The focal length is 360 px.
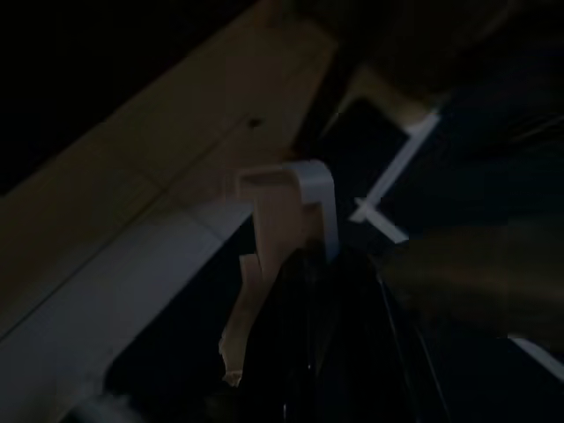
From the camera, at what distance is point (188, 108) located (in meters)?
0.886

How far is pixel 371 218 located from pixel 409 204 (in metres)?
0.111

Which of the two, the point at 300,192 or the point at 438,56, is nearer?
the point at 300,192

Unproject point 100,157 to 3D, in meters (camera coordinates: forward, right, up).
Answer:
(0.837, -0.431, 0.125)

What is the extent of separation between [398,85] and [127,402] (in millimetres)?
1039

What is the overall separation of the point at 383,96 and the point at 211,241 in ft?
2.099

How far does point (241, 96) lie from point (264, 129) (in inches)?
4.32

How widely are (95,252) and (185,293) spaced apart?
217 mm

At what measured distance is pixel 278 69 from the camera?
0.972 m

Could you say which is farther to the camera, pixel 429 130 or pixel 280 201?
pixel 429 130

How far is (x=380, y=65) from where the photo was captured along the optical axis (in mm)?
1057

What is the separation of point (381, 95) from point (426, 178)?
11.05 inches

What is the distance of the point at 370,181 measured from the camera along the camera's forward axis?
0.895 metres

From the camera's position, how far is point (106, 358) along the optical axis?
25.65 inches

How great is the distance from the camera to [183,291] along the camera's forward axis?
75.0cm

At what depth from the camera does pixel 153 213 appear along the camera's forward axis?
2.676 feet

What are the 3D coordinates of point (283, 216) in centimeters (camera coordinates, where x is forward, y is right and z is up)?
(11.2, -0.1, -0.2)

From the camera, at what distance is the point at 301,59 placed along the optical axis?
100.6 centimetres

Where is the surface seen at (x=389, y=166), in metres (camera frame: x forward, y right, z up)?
(0.925, 0.268, 0.115)

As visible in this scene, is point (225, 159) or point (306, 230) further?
point (225, 159)

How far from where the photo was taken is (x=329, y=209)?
9.9 centimetres
